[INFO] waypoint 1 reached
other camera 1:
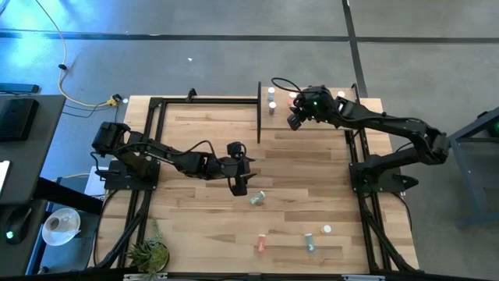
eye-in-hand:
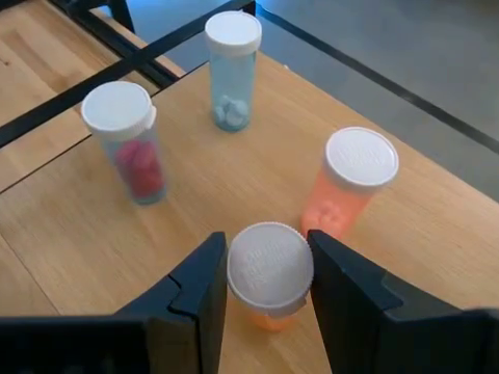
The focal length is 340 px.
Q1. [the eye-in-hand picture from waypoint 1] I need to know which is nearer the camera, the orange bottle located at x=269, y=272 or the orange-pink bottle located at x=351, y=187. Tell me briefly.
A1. Should be the orange bottle.

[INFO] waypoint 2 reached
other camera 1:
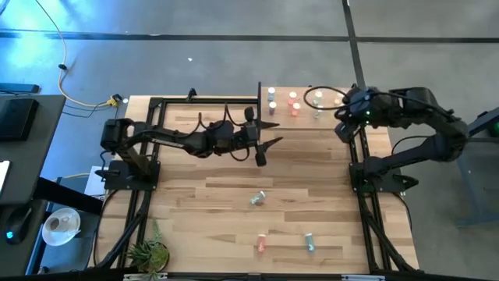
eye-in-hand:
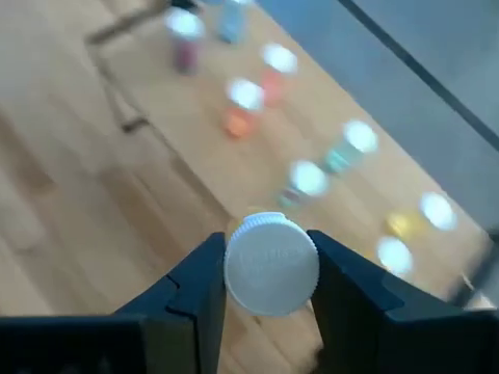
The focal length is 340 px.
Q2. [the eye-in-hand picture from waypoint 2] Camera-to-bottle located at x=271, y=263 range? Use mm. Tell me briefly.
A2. About 90 mm from the camera.

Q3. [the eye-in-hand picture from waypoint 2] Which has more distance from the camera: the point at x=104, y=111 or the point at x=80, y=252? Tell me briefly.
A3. The point at x=104, y=111.

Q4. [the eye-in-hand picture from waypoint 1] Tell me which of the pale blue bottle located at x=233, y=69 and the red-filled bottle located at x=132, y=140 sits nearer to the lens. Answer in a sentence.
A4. I'd say the red-filled bottle.

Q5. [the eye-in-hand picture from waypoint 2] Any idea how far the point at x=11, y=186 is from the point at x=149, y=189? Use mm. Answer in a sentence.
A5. I'd say 176 mm.

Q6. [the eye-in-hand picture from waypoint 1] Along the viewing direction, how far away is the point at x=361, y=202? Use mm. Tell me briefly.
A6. 133 mm or so.

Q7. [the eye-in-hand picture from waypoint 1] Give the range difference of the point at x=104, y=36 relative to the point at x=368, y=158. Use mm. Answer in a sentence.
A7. It's 339 mm deeper.

